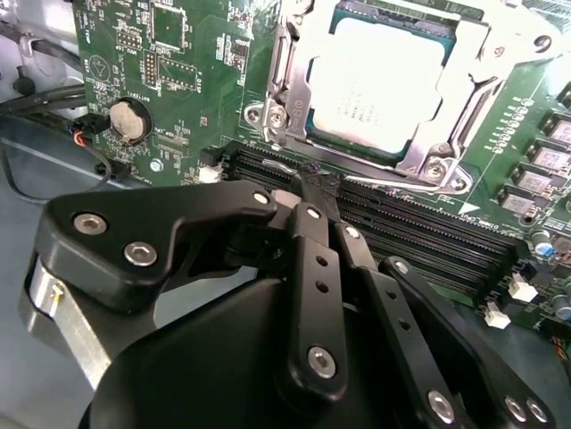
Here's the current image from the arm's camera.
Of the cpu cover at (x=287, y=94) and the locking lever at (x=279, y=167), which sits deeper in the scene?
locking lever
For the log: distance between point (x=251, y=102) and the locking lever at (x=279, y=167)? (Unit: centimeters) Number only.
3.2
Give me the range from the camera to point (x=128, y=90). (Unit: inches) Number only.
7.0
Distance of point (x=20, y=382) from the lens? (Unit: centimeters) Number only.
11.9
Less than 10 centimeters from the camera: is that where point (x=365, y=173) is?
nope
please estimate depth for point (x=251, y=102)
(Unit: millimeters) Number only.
159
